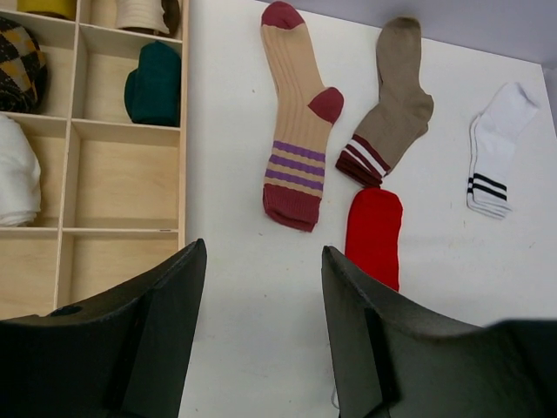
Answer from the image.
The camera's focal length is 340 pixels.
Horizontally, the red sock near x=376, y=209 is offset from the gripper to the right.
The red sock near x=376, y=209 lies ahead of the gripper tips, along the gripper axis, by 22.2 cm.
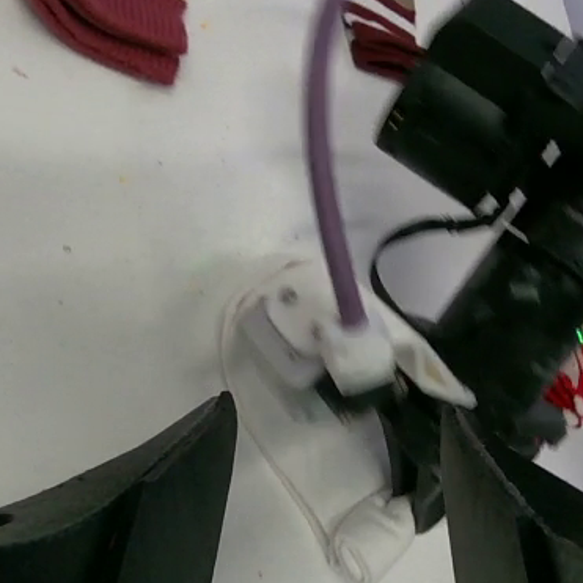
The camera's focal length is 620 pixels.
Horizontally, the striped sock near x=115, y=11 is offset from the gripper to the left.
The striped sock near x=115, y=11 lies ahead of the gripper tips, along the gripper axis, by 20.2 cm.
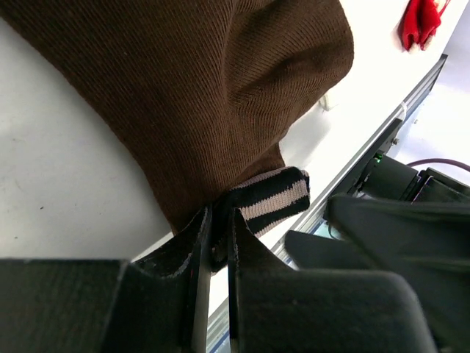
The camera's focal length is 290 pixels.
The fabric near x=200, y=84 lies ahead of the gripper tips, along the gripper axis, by 0.5 cm.
